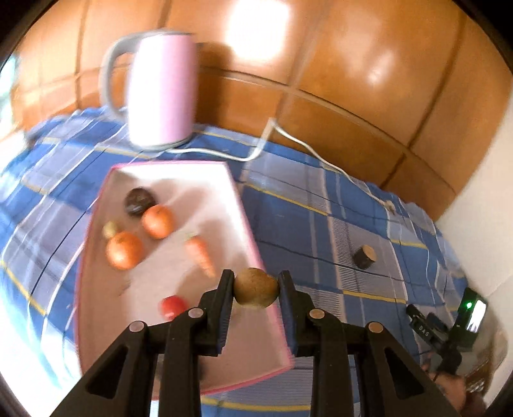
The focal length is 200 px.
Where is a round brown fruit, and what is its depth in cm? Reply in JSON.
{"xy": [256, 286], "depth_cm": 10.1}
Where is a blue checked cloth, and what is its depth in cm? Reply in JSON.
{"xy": [321, 225], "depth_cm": 32.3}
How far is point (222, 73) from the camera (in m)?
0.37
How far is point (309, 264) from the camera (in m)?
0.26
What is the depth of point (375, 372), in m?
0.04
